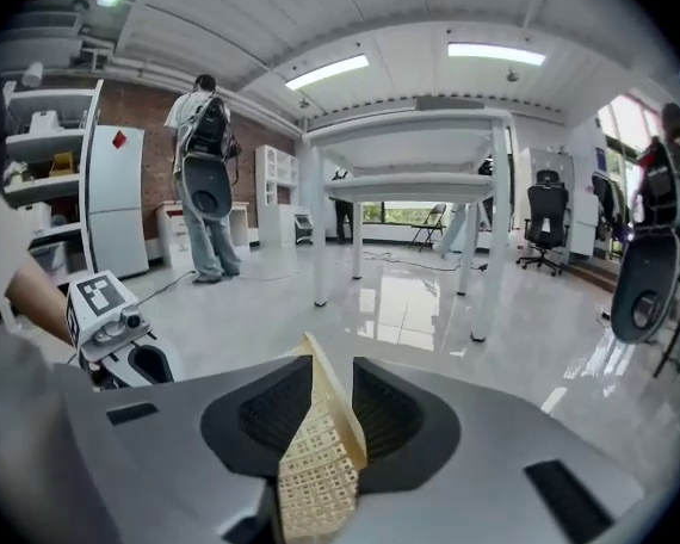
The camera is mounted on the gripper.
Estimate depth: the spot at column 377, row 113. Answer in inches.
It's roughly 115.2 in from the lens.
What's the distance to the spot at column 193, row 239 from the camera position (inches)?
I'd estimate 40.8 in.
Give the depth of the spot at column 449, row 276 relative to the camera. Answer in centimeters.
Close to 139.9 cm.
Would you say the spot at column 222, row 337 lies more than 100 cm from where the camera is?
Nope.
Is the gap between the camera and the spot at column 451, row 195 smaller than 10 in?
Nope.
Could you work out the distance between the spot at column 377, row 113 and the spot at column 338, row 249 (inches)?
It comes to 116.4 in.
